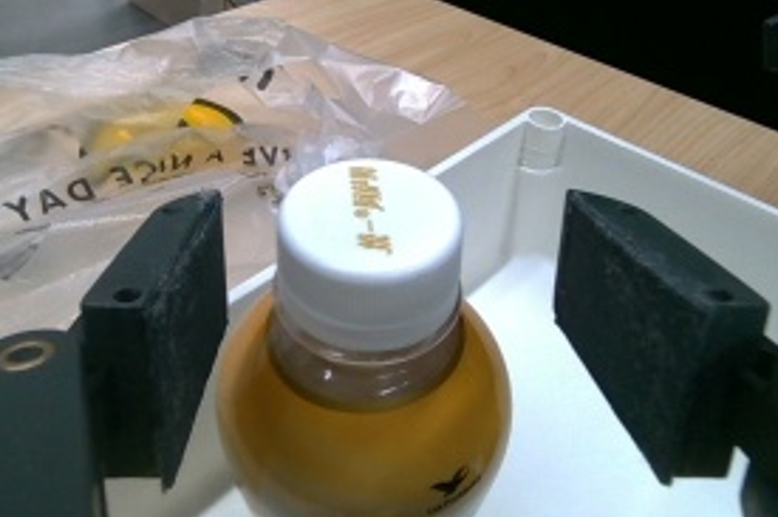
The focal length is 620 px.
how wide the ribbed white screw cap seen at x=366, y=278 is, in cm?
approx. 2.6 cm
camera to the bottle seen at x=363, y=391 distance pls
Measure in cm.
approx. 10.2 cm
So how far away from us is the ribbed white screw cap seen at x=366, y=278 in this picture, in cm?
approx. 8.9 cm
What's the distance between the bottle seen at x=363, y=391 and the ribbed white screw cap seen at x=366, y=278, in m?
approx. 0.024 m
